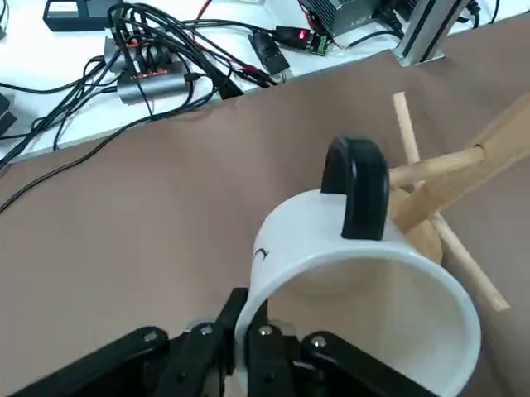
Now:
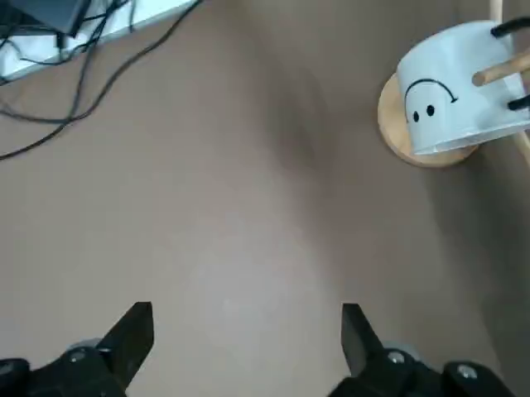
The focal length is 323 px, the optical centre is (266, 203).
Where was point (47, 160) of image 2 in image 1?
out of view
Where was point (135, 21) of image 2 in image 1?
[60, 142]
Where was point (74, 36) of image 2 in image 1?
out of view
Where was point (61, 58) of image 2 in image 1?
out of view
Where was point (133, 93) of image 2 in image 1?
[36, 212]
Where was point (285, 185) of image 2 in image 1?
hidden
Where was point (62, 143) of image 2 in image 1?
out of view
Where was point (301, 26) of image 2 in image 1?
[231, 151]
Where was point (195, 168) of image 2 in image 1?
[90, 303]
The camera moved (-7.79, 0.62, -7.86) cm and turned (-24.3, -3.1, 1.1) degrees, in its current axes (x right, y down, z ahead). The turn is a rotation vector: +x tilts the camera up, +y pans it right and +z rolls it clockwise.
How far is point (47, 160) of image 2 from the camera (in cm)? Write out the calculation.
In image 1: out of view, so can't triangulate
Depth ≈ 48.2 cm
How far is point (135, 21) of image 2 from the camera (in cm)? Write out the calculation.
In image 1: (60, 142)
Lens distortion: small
Corrected for the turn = (60, 142) rotated by (24.3, 3.1, -1.1) degrees = (45, -12)
Parallax in x = 45 − 135 = -90 px
Pixels from centre = 45 − 266 = -221 px
Depth = (focal length × move right − pixels from centre × move ahead) ÷ parallax = (323 × (-7.79) − (-221) × (-7.86)) ÷ (-90) = (-2516.17 − 1737.06) ÷ (-90) = -4253.23 ÷ (-90) = 47.3 cm
